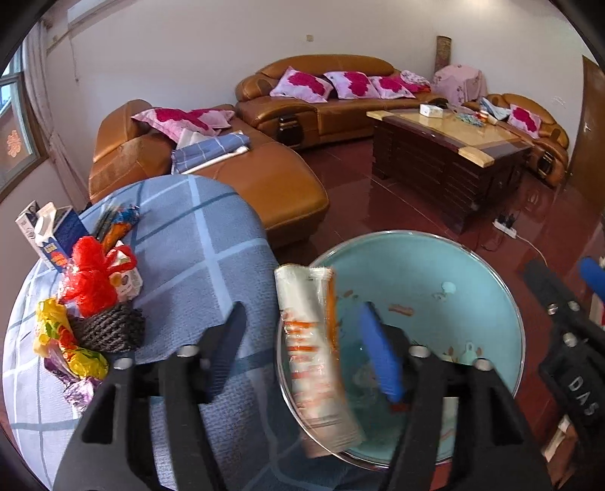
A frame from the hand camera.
Q: Camera-wise, the point at (135, 96) or the point at (157, 212), which is closer?
A: The point at (157, 212).
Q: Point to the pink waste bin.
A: I can't spot any pink waste bin.
Q: how far away is the orange leather sofa at (235, 170) from the camera in this shot
Measure in mm.
A: 838 mm.
Q: Where in the image do you see a blue checked cloth, and how far from the camera (in mm)?
A: (197, 257), 210 mm
Q: Find the teal bin. Give the pixel, then the depth in mm.
A: (473, 287), 199 mm
Q: Depth estimate for the point at (260, 74), please. Measure in mm.
A: 1794 mm.
Q: How far into the scene is the dark coffee table, counting from the camera? Measure in mm.
A: 816 mm.
